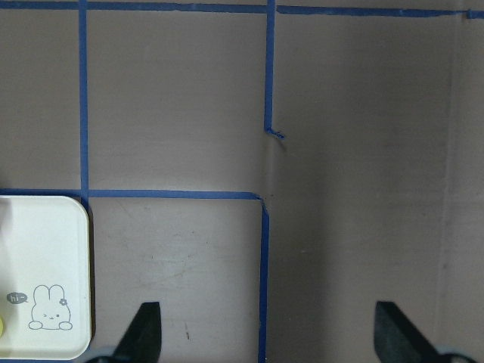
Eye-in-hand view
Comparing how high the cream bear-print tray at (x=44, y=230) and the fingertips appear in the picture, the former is higher.
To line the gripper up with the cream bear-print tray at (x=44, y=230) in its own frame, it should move 27.8 centimeters to the left and 3.8 centimeters down.
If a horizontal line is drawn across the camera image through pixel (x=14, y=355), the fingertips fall above it.
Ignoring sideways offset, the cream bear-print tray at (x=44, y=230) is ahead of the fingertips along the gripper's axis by 30.2 centimeters.
